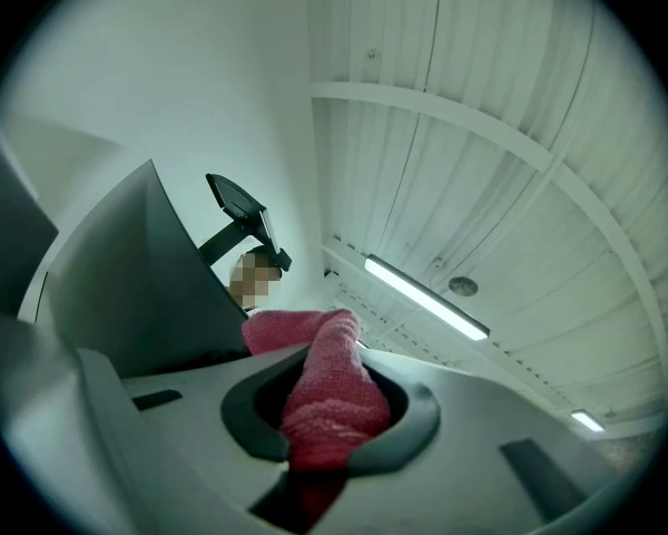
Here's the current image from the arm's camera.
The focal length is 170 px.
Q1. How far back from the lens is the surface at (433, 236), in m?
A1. 1.203 m.

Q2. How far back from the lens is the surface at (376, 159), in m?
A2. 1.084 m.

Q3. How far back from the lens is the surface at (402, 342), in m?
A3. 3.063 m.

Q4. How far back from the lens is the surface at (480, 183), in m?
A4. 0.726 m.

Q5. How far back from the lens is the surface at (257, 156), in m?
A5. 0.855 m.

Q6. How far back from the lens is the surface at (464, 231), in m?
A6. 0.990 m.

